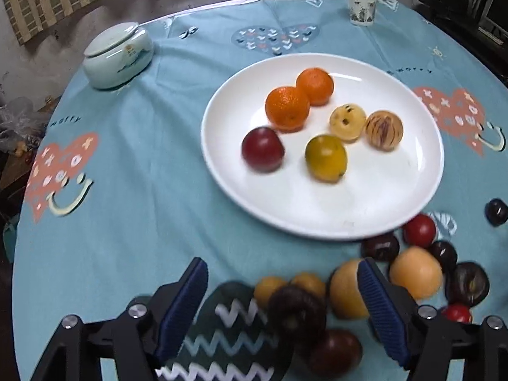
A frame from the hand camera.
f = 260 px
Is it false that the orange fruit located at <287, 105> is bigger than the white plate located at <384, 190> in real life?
Yes.

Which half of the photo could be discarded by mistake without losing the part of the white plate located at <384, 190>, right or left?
Left.

